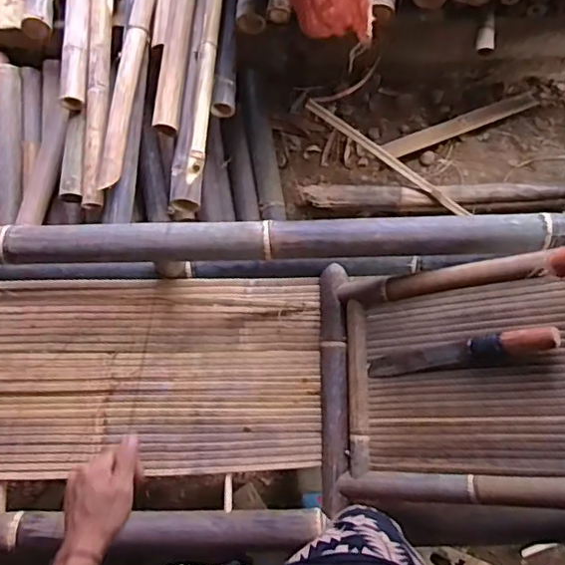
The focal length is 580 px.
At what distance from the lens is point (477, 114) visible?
5.122 ft

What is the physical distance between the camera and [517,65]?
4.961 feet

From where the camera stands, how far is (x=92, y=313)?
45.35 inches

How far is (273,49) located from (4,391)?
1.041 m

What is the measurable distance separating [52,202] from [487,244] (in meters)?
1.018

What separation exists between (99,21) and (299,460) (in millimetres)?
1084

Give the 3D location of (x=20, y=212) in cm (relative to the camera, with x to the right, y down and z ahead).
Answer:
(-63.1, -16.8, 139.6)

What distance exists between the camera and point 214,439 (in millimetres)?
1101

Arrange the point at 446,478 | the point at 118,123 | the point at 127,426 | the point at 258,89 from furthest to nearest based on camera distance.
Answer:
the point at 258,89 > the point at 118,123 > the point at 127,426 > the point at 446,478

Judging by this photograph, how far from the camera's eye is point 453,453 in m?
0.982

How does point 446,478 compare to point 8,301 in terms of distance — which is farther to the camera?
point 8,301

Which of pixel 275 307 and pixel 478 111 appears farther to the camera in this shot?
pixel 478 111

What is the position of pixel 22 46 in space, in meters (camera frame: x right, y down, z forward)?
(-0.668, -0.607, 1.493)

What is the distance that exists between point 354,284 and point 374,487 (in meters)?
0.381

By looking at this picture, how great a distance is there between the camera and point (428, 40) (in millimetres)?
1495

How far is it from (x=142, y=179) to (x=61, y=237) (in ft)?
1.326

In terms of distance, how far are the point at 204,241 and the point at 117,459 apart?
0.516m

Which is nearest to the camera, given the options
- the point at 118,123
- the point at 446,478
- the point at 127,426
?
the point at 446,478

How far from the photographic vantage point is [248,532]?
3.420ft

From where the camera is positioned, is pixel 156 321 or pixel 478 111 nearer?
pixel 156 321

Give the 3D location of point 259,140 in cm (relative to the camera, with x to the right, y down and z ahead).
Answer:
(-5.9, -37.0, 150.6)

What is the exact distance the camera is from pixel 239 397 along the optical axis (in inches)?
44.45

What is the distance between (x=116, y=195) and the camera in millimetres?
1256
